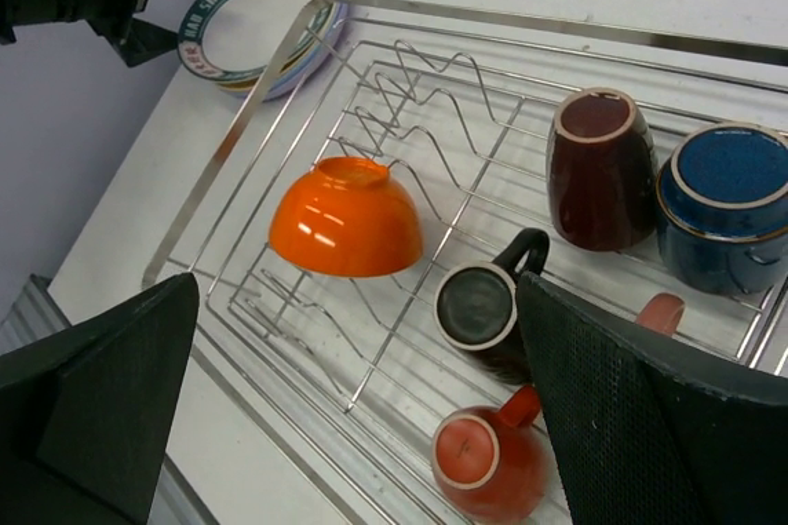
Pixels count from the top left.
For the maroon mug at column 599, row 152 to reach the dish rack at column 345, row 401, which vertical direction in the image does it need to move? down
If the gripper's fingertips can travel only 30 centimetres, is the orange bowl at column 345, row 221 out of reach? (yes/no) no
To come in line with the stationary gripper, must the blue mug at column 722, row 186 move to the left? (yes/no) yes
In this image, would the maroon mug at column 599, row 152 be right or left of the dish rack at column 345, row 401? right
